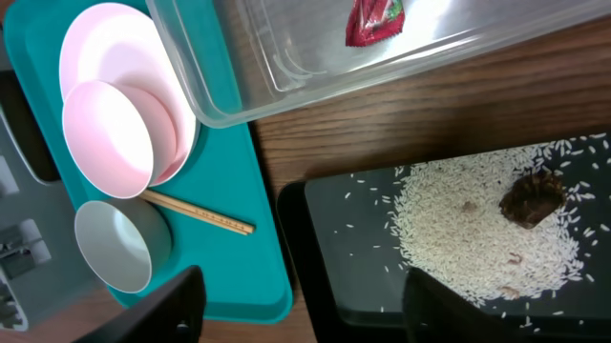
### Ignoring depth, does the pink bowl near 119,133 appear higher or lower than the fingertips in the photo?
higher

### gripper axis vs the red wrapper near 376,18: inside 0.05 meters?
no

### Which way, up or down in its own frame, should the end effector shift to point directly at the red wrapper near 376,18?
up

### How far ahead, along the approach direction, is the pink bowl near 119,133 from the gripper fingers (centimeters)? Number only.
26.6

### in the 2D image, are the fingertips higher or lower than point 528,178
lower

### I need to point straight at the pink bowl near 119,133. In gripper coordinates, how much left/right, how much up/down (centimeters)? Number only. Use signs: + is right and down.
(-21.2, 3.7)

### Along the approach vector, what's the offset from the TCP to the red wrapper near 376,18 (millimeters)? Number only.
174

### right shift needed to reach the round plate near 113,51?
no

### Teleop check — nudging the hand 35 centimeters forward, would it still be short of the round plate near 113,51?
no

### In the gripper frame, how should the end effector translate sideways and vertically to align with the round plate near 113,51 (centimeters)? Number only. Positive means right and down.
(-20.2, -5.1)

